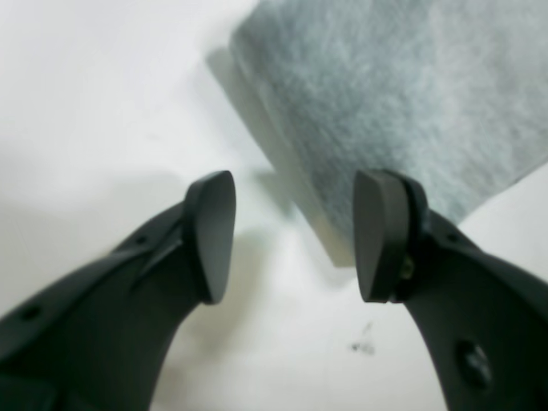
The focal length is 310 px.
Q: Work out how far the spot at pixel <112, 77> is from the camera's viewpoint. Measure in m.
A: 0.18m
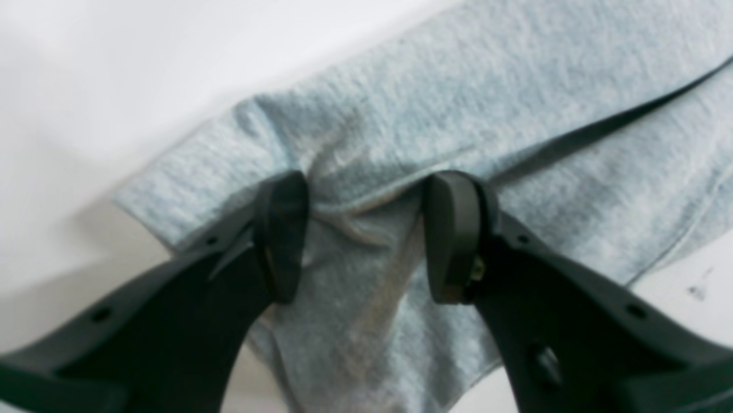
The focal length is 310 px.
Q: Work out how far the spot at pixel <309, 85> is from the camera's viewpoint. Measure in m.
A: 0.11m
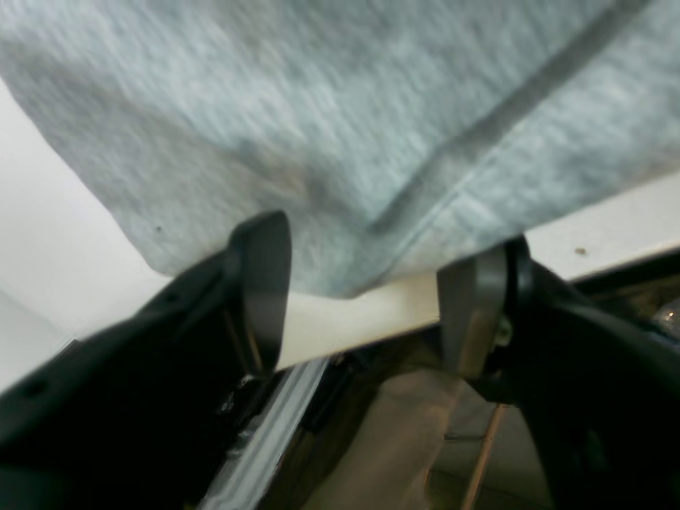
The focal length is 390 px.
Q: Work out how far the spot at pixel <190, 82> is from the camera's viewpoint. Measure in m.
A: 0.14m
